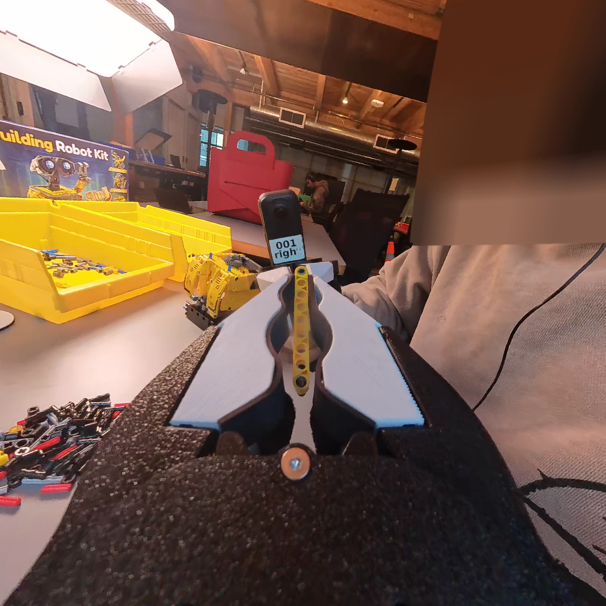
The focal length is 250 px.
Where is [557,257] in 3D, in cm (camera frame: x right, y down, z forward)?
(19.1, -3.4, 19.0)

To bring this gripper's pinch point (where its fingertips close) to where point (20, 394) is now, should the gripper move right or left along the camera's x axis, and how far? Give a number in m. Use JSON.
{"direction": "left", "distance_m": 0.262}

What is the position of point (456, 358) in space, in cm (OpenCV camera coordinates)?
(15.3, 5.5, 25.4)

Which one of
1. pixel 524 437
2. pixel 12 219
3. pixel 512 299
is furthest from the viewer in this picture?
pixel 12 219

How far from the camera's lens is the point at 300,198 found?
4433mm

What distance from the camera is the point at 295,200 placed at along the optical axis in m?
0.28

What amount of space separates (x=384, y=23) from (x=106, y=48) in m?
3.91

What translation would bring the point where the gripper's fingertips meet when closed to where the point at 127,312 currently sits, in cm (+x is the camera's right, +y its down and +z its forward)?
(-27.1, 3.0, 24.0)

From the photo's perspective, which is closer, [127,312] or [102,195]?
[127,312]

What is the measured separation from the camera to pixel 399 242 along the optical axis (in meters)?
3.85

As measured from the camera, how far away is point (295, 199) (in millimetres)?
284

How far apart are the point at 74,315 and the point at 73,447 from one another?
0.22m

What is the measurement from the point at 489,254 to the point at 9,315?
22.12 inches

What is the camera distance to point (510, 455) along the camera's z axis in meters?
0.18

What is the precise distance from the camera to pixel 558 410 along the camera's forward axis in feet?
0.55

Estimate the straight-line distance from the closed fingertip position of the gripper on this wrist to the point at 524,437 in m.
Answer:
0.19

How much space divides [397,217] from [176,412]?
122.9 centimetres

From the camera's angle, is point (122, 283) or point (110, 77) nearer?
point (122, 283)

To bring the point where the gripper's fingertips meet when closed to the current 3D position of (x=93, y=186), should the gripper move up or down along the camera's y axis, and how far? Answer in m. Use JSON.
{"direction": "up", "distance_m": 0.254}

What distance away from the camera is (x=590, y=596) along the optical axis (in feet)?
0.45

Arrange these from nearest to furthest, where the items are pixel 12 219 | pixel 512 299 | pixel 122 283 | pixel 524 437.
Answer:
pixel 524 437, pixel 512 299, pixel 122 283, pixel 12 219

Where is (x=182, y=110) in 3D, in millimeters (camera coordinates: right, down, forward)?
(-2183, -3503, 4622)

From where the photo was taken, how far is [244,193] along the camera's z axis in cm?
104.0

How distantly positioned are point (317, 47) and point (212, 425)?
15.042ft

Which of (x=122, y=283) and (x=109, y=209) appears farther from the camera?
(x=109, y=209)

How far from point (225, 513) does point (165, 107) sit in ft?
19.33

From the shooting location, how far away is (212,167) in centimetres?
102.5
